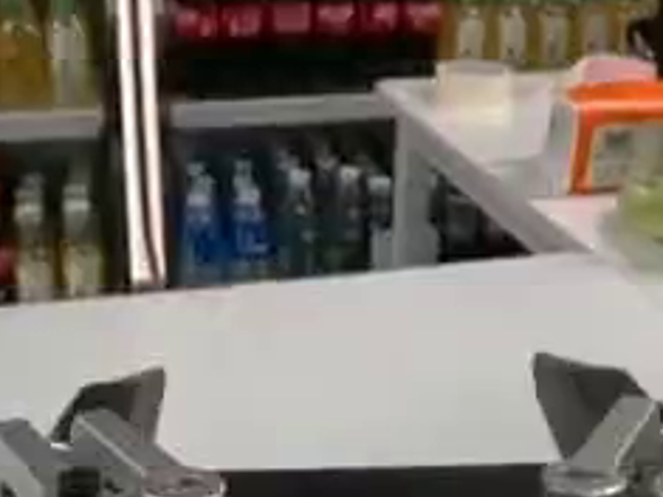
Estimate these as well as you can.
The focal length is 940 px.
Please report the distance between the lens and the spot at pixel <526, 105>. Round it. 119 cm
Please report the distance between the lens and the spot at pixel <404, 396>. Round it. 57 cm
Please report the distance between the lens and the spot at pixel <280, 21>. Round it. 138 cm
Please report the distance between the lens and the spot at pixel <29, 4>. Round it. 129 cm
